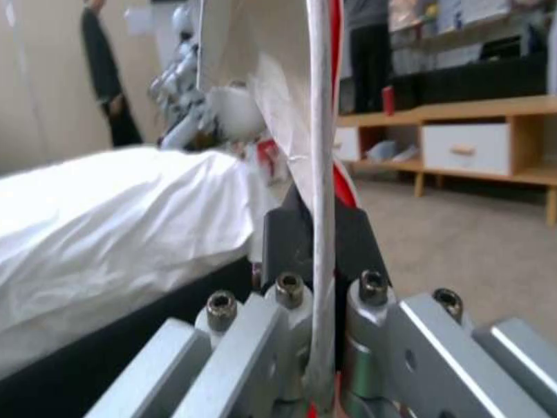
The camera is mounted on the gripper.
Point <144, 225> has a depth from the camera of 0.76 metres.
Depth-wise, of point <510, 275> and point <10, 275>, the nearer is point <10, 275>.
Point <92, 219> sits 0.73 metres from the camera.
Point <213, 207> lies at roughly 0.86 metres from the camera.
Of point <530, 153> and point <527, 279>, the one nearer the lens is point <527, 279>.
